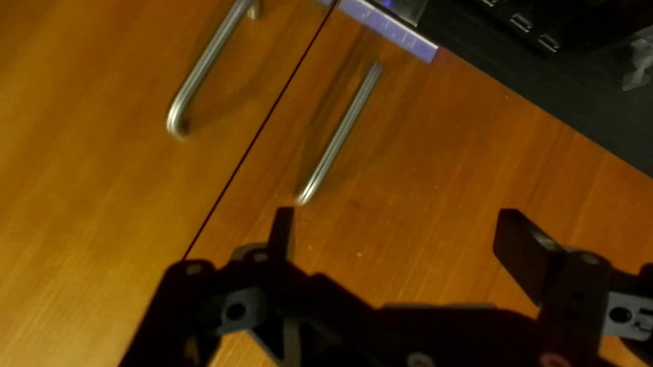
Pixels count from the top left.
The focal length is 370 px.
Operator: Work out how far the surface at [394, 138] is from the camera's viewpoint. Use a full sentence.
Robot: The camera's distance to the surface at [394, 138] comes out to 25.8 cm.
Operator: Work out how far the surface at [379, 60] is from the camera's viewpoint. Use a full sentence.
Robot: The camera's distance to the surface at [379, 60] comes out to 26.3 cm.
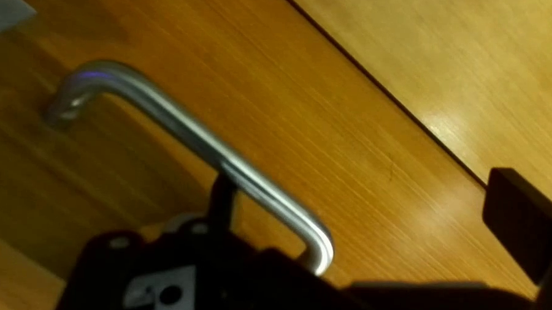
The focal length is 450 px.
Operator: Work out how far the surface at [488, 73] is from the camera's viewpoint. Use a full sentence.
Robot: The camera's distance to the surface at [488, 73] comes out to 38.7 cm.
Operator: Work out how far the surface at [430, 50] is from the camera's viewpoint. Use a full sentence.
Robot: The camera's distance to the surface at [430, 50] comes out to 37.1 cm.
